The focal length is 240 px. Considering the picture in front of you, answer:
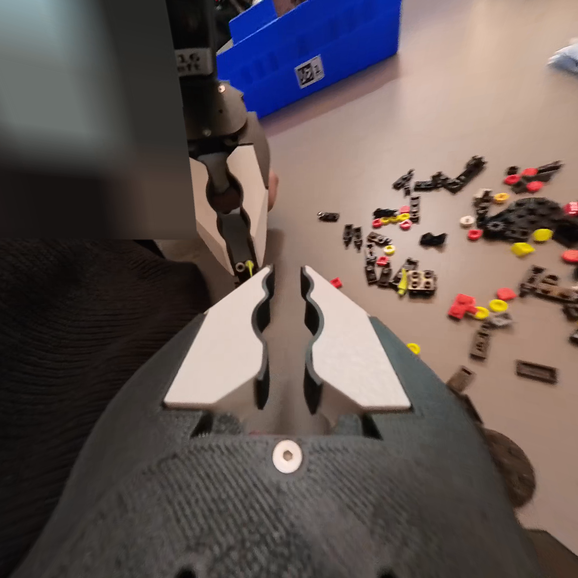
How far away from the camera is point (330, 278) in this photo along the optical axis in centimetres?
21.5

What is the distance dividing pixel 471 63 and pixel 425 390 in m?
0.409

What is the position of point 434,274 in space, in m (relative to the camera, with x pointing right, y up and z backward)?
(0.104, 0.010, -0.173)

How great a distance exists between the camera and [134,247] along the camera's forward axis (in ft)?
0.906

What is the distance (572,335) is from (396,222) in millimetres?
133

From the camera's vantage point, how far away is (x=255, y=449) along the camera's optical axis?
0.051 metres

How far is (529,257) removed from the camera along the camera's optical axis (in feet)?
0.529

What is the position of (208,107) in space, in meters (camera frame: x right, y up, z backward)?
(-0.065, 0.148, -0.197)

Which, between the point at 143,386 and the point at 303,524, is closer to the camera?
the point at 303,524

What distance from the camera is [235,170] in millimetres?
196

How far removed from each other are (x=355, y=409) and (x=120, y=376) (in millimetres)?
177

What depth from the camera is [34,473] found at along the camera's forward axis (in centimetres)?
12.7

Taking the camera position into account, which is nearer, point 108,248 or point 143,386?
point 143,386

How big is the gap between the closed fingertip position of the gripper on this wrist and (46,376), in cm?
17.1

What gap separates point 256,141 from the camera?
203mm

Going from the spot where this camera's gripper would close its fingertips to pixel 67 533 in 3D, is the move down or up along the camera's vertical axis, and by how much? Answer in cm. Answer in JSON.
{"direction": "down", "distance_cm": 5.8}

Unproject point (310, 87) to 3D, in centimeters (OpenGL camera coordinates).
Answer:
(3.5, 33.5, -40.3)

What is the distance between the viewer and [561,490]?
109mm

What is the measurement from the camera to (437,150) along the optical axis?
0.788ft

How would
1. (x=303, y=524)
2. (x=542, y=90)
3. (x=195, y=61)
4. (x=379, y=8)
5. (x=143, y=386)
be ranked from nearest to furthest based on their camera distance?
(x=303, y=524) → (x=143, y=386) → (x=195, y=61) → (x=542, y=90) → (x=379, y=8)

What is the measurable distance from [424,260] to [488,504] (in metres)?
0.170

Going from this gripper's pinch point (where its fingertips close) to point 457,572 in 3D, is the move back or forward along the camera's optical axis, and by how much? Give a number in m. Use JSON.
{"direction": "back", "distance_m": 0.116}

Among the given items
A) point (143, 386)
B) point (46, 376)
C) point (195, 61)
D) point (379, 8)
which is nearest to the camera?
point (143, 386)

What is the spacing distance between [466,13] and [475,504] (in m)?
0.573

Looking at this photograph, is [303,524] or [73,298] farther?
[73,298]

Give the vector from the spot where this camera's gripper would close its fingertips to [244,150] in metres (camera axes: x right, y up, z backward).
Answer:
(-0.037, 0.100, -0.047)

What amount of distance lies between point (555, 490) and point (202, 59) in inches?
12.85
